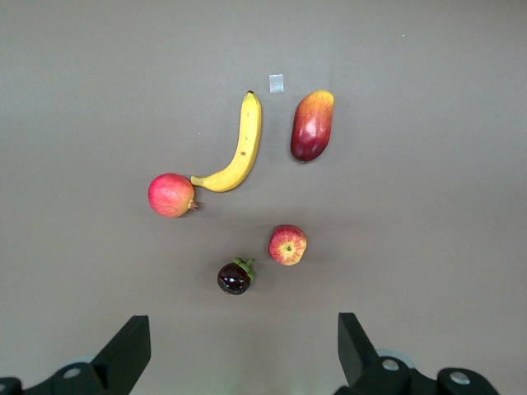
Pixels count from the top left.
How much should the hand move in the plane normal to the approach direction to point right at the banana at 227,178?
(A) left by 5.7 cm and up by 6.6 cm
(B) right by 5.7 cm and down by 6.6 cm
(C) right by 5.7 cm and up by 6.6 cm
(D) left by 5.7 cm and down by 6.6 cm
A
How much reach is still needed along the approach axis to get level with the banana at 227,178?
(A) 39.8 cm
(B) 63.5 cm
A
